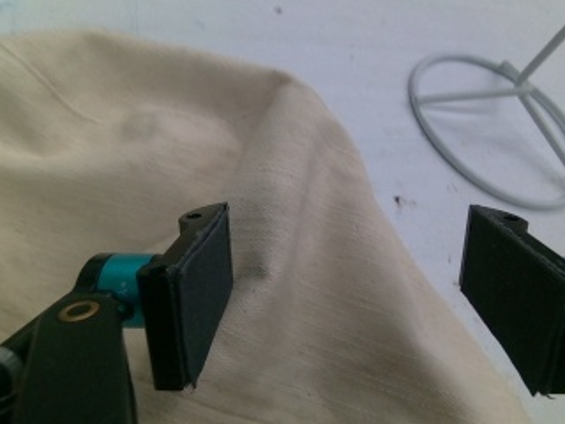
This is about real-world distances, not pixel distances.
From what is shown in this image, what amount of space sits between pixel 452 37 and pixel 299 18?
0.14 metres

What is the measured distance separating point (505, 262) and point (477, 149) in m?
0.18

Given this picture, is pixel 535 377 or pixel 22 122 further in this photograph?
pixel 22 122

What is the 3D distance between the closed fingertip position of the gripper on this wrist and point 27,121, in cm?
10.1

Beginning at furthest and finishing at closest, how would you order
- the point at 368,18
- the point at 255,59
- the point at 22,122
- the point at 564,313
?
the point at 368,18 → the point at 255,59 → the point at 22,122 → the point at 564,313

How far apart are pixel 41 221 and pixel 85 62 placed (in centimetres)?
5.4

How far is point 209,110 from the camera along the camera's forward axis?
14.3 centimetres

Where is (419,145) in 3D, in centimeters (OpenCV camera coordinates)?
(8.2, -4.0, 22.5)

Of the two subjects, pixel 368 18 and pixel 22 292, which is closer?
pixel 22 292

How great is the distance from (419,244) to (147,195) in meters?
0.13

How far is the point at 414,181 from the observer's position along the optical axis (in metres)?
0.21

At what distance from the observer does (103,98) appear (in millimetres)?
132

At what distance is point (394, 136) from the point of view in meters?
0.22

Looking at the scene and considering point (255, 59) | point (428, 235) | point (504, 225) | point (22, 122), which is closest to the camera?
point (504, 225)

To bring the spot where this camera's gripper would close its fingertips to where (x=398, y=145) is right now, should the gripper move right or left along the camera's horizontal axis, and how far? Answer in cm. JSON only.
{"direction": "right", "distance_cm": 5.0}

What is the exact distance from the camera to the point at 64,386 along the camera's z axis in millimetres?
50

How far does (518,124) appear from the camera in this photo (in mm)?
263

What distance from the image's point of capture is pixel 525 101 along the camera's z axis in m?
0.27

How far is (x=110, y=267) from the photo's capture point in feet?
0.25

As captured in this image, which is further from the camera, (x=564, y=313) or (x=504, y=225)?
(x=504, y=225)

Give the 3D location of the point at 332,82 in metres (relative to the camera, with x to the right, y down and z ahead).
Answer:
(0.031, -0.080, 0.235)

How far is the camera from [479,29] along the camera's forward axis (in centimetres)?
32.3

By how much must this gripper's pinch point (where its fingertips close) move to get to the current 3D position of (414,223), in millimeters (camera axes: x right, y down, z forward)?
(50, -2, 81)

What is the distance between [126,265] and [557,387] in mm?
87

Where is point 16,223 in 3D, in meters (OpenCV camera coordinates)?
(-0.080, 0.003, 0.121)

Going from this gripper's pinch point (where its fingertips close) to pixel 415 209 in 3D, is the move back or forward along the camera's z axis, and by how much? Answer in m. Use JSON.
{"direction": "forward", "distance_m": 0.086}
